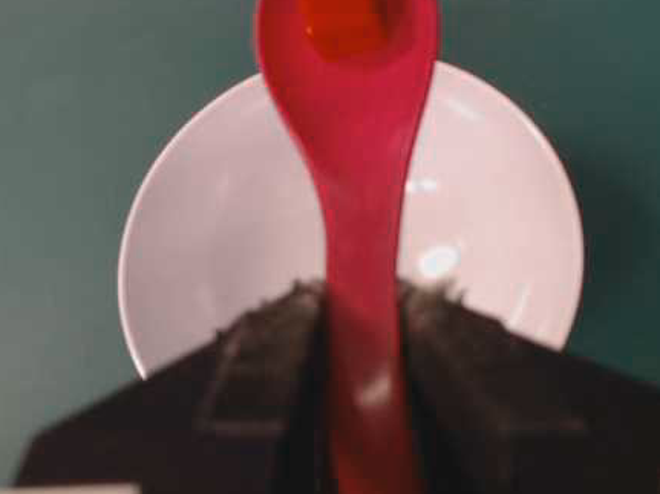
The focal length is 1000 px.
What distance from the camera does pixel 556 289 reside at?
0.301 metres

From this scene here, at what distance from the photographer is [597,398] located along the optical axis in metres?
0.094

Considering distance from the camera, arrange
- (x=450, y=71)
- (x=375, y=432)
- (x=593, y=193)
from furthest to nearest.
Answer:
(x=593, y=193) > (x=450, y=71) > (x=375, y=432)

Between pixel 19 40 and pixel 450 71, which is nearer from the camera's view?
pixel 450 71

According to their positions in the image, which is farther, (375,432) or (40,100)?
(40,100)

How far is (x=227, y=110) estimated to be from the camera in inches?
13.50

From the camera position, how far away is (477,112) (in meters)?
0.330

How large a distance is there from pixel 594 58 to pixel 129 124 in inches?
7.49

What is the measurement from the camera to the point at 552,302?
30.1cm

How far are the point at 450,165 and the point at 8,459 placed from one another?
0.197 metres

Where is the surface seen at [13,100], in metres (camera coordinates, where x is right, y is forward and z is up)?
(-0.138, 0.432, 0.064)

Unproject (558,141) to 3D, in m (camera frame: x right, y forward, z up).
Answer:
(0.087, 0.381, 0.040)

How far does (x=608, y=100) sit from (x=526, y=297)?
10.7 cm

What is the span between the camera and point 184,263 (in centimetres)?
34.7

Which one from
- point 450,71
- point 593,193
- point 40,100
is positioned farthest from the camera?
point 40,100

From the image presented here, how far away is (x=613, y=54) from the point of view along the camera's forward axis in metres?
0.391

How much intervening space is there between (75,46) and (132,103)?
0.042 metres

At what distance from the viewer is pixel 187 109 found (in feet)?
1.362

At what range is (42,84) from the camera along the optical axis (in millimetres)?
432

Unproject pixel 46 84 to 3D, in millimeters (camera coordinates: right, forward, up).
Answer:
(-123, 432, 71)

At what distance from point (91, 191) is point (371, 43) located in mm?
270

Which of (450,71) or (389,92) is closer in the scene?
(389,92)

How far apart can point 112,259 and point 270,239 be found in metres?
0.071
